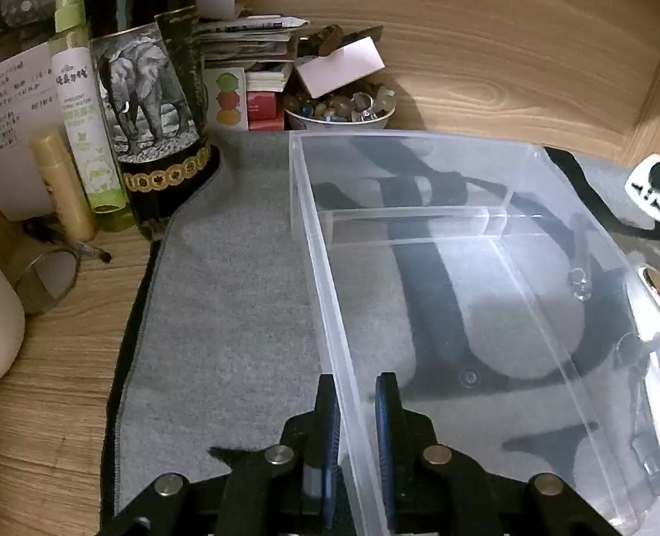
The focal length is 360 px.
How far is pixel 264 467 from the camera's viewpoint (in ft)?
0.232

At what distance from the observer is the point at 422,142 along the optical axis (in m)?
0.200

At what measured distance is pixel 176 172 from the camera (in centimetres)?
21.8

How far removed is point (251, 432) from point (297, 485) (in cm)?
9.5

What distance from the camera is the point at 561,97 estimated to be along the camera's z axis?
37.5cm

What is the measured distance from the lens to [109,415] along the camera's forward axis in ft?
0.527

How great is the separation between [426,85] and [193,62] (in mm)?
283

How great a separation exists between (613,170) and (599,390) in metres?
0.351

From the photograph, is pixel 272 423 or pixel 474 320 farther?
pixel 474 320

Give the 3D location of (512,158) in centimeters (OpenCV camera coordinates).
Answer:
(12.0, -7.6, 21.3)

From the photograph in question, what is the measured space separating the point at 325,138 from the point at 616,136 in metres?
0.515

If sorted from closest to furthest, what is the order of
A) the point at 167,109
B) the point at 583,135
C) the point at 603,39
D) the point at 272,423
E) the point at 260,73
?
the point at 272,423, the point at 167,109, the point at 260,73, the point at 603,39, the point at 583,135

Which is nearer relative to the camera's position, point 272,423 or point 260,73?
point 272,423

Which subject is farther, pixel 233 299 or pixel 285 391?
pixel 233 299

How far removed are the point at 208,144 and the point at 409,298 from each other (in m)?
0.174

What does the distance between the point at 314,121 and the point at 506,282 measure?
202mm

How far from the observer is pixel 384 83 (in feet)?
1.209

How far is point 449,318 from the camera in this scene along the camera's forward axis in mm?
204

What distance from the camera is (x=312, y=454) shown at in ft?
0.253

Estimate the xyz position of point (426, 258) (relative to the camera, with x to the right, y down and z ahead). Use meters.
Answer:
(0.064, -0.007, 0.237)

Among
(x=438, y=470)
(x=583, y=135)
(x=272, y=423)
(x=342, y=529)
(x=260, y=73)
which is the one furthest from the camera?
(x=583, y=135)

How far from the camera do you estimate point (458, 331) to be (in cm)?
19.8

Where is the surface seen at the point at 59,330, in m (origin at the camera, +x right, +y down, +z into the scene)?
(-0.192, 0.039, 0.199)
